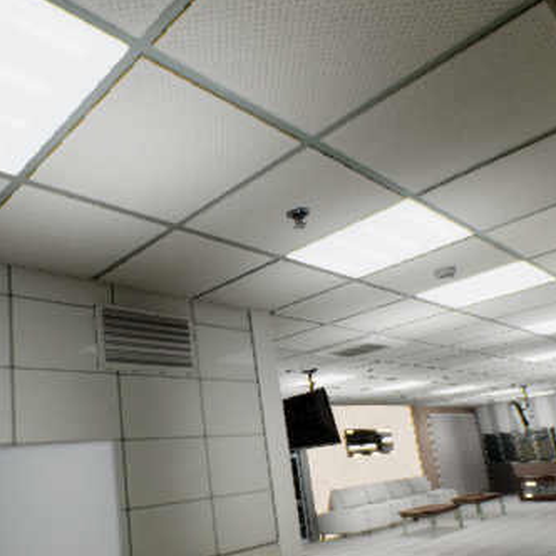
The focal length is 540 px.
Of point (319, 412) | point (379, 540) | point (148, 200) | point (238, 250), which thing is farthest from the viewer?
point (379, 540)

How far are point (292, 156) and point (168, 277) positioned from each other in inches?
63.5

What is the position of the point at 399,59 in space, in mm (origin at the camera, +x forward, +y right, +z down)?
(2331, 438, -819)

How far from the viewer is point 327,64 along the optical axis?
7.44ft

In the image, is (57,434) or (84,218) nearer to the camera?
(84,218)

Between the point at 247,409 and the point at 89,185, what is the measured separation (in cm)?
269

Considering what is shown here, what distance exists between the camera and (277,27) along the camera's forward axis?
80.3 inches

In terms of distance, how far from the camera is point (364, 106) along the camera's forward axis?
8.48 ft

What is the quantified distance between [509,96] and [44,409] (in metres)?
3.02

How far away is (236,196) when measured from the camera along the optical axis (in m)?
3.09

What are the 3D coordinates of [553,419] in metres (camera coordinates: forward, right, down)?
(20.11, 9.41, 5.10)

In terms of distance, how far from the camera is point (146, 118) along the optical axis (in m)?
2.32

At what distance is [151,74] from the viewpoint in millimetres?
2103

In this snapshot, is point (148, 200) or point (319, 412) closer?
point (148, 200)

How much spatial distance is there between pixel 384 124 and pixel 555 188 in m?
1.56

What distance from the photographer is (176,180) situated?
2.81 m

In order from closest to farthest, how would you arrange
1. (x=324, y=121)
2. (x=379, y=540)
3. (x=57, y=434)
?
1. (x=324, y=121)
2. (x=57, y=434)
3. (x=379, y=540)

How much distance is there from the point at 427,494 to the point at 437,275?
12577 mm

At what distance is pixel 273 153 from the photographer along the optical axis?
9.05ft

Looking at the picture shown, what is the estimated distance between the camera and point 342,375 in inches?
390

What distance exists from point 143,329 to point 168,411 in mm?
673

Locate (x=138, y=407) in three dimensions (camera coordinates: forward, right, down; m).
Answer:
(3.79, -1.05, 0.97)

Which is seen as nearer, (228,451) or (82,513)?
(82,513)
